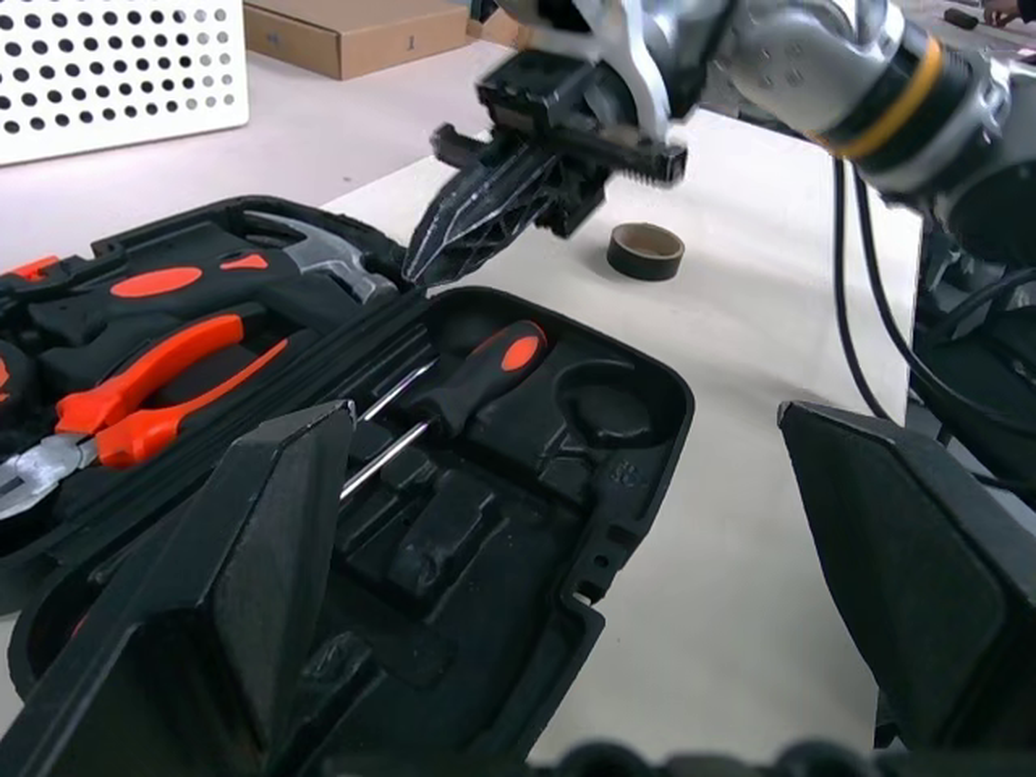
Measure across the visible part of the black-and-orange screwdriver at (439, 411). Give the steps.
Physical size ≈ 2.1 cm
Edge pixels: (424, 394), (459, 434)
Size in the image = √((459 − 424)² + (434 − 394)²) = 53 px
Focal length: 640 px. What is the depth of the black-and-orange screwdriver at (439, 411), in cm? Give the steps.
Depth = focal length × physical size ÷ size in the image = 640 × 2.1 ÷ 53 = 25.4 cm
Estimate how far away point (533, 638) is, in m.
0.187
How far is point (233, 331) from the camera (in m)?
0.253
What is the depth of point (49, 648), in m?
0.159
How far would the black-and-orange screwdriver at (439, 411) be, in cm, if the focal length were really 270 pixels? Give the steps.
Depth = focal length × physical size ÷ size in the image = 270 × 2.1 ÷ 53 = 10.7 cm
